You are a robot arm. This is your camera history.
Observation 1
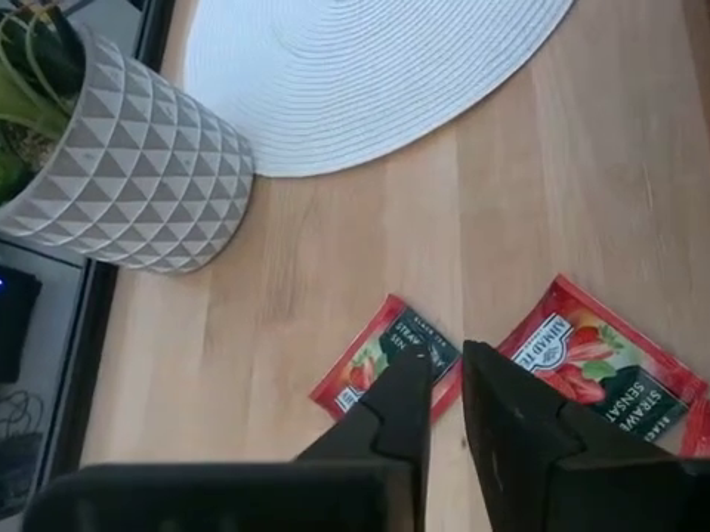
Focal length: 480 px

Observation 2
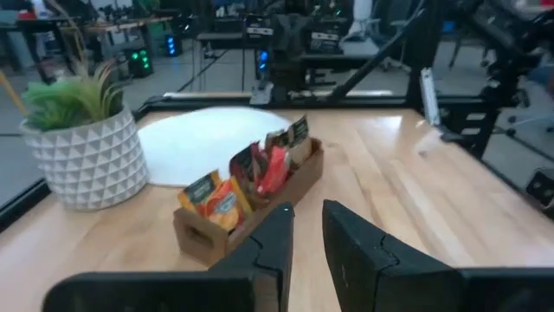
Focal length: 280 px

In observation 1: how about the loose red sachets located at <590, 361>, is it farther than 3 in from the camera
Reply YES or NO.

YES

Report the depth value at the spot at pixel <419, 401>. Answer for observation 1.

Maybe 2.9 in.

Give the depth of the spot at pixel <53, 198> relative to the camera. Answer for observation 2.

Roughly 16.8 in from the viewpoint.

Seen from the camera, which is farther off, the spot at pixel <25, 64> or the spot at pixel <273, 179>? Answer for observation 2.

The spot at pixel <25, 64> is further away.

